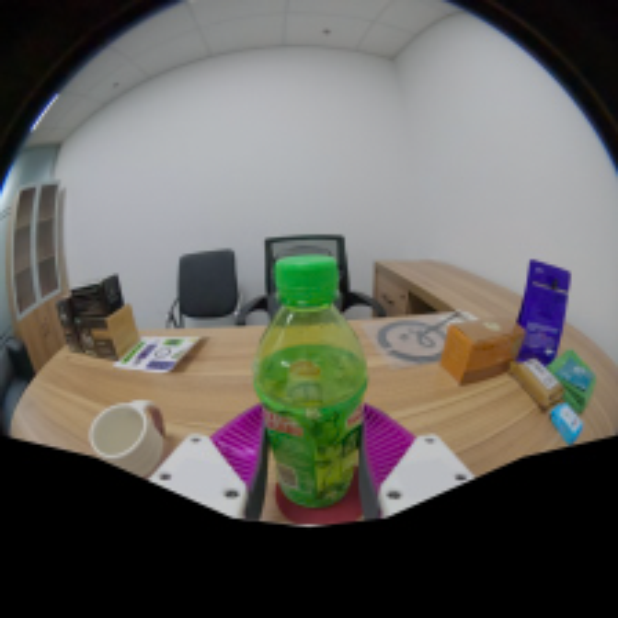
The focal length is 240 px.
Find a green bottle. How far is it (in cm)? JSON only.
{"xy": [313, 387], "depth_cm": 9.7}
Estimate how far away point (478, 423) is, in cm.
21.6
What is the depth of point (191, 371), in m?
0.361
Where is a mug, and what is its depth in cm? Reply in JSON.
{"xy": [128, 431], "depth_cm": 16.3}
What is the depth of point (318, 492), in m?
0.130
